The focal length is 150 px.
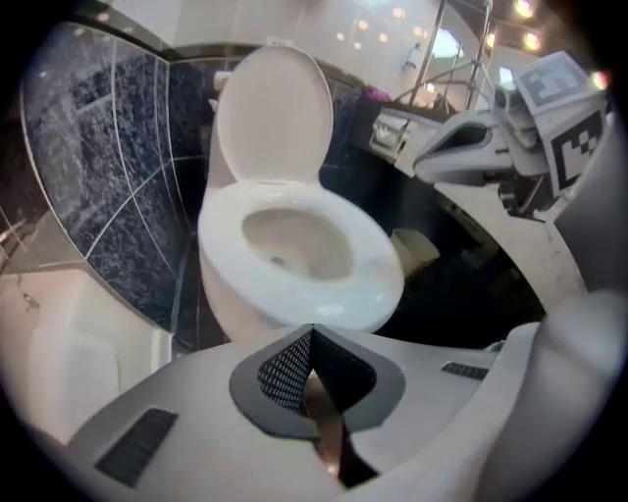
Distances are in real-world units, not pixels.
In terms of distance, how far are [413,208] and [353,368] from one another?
870mm

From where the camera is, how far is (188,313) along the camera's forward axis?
1.654 ft

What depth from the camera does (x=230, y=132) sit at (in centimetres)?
32.2

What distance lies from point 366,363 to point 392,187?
3.138ft

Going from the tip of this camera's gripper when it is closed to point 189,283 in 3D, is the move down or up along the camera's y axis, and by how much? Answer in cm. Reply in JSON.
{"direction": "down", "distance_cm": 11.5}

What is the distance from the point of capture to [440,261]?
0.60 meters

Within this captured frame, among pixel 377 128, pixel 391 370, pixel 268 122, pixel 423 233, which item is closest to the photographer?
pixel 391 370

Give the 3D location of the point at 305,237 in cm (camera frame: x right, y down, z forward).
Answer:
(-1.9, -3.6, 48.1)

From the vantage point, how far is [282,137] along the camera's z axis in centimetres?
39.1

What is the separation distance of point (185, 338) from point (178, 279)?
0.856ft

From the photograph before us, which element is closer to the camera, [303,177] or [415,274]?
[303,177]

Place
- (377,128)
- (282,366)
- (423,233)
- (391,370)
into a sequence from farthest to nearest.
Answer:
1. (423,233)
2. (377,128)
3. (282,366)
4. (391,370)

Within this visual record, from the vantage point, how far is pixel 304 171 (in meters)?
0.48

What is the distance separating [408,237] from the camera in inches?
28.98

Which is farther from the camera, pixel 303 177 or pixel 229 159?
pixel 303 177

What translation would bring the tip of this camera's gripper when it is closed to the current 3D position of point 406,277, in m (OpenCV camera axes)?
(0.490, 0.100, 0.582)

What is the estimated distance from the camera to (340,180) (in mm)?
863

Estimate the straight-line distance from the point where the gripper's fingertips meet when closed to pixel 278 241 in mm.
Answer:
426

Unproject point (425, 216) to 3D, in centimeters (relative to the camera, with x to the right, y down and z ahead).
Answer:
(58.6, -16.8, 64.6)

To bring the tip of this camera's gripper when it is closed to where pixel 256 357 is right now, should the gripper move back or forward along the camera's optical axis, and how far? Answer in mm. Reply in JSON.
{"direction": "back", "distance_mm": 44}

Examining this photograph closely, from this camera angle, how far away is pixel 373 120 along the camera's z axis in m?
0.49

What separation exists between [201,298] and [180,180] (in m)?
0.57

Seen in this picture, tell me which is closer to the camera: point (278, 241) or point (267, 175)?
point (267, 175)

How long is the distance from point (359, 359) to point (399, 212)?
2.951 ft

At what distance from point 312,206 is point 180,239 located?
67.3 cm

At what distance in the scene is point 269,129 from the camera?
1.195 feet

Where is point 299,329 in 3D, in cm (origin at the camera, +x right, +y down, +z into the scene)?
(-0.8, 5.8, 9.8)
